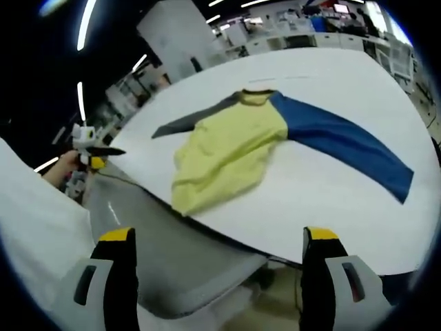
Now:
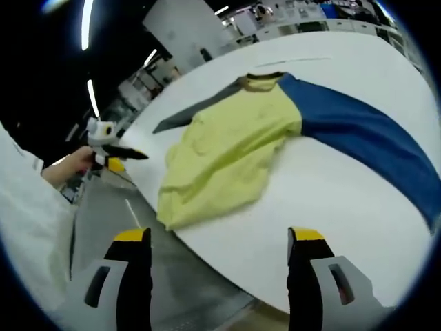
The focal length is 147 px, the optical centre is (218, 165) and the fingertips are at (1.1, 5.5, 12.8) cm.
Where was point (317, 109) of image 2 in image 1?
[300, 121]
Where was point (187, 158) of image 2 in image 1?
[197, 157]
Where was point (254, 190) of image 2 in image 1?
[255, 178]
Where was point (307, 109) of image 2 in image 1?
[292, 120]
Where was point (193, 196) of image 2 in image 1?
[206, 186]
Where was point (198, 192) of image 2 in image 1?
[210, 183]
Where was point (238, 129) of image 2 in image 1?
[239, 135]
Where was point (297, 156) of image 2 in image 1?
[284, 154]
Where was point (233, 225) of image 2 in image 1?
[241, 204]
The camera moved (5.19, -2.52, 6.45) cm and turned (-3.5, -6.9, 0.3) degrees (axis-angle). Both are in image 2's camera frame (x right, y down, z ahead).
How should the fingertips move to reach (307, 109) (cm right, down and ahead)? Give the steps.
Same point in image 1: (292, 120)
Lens distortion: too large to triangulate
Estimated depth ≈ 20.2 cm
Right of the camera ≈ 15.1 cm
Down from the camera ≈ -9.5 cm
From the fingertips = (right, down, depth) − fingertips = (15.1, -9.5, 20.2) − (1.1, 5.5, 12.8) = (14.0, -15.0, 7.4) cm
Would the fingertips close on that exact spot? no
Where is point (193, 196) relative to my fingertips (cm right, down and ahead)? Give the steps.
Same point in image 1: (206, 186)
Lens distortion: small
Without the rotation = (206, 186) rotated by (3.5, 6.9, -0.3) degrees = (224, 177)
Parallax in x = 224 − 193 = 31 px
Pixels from centre = 224 − 218 = 6 px
Depth = (focal length × move right − pixels from centre × move ahead) / parallax = (147 × 5.19 − 6 × 6.45) / 31 = (762.93 − 38.7) / 31 = 724.23 / 31 = 23.4 cm
Right of the camera ≈ -4.1 cm
Down from the camera ≈ 5.1 cm
From the fingertips = (right, down, depth) − fingertips = (-4.1, 5.1, 23.4) − (1.1, 5.5, 12.8) = (-5.2, -0.4, 10.6) cm
Would the fingertips close on that exact spot? no
